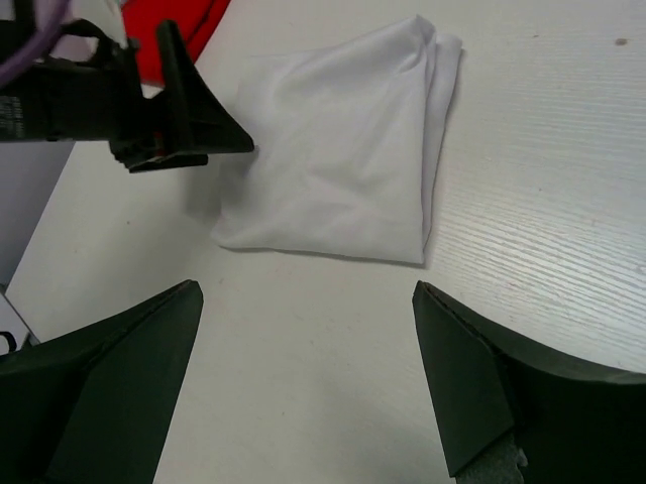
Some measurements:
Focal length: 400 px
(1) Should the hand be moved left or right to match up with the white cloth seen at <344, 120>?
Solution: right
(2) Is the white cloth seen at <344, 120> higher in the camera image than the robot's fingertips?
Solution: yes
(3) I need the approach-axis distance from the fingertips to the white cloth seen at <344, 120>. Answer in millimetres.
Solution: 238
